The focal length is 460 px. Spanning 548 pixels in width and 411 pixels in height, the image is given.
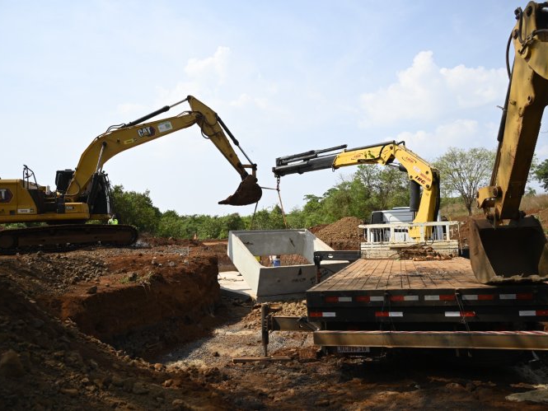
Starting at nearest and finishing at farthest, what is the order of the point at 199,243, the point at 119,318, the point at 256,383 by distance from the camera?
the point at 256,383, the point at 119,318, the point at 199,243

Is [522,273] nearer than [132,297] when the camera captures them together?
Yes

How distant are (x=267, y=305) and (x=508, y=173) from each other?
3507 mm

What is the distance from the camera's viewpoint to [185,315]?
975cm

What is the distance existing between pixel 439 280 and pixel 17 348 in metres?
4.72

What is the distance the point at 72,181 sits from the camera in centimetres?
1428

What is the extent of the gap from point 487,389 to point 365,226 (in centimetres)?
630

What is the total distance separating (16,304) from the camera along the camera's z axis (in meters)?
4.77

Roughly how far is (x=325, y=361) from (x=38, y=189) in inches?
406

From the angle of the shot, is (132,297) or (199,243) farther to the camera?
(199,243)

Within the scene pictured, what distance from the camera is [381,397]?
5.10 m

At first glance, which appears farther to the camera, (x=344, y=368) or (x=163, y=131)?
(x=163, y=131)

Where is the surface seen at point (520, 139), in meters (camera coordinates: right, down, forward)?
(2.71, -0.73, 5.11)

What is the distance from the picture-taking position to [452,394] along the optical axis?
4.88m

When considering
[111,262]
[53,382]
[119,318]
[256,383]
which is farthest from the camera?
[111,262]

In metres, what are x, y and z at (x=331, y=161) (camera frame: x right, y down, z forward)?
(1.88, -1.45, 15.10)

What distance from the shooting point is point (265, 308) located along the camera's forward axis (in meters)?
6.51

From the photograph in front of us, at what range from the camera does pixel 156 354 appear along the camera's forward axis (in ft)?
26.4

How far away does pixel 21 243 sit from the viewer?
1332cm

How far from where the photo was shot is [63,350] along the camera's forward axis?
4.46 metres

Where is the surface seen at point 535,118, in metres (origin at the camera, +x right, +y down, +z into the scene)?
(2.82, -0.94, 5.00)

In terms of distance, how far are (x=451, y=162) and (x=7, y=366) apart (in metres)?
39.5

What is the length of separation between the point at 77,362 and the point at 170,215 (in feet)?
123
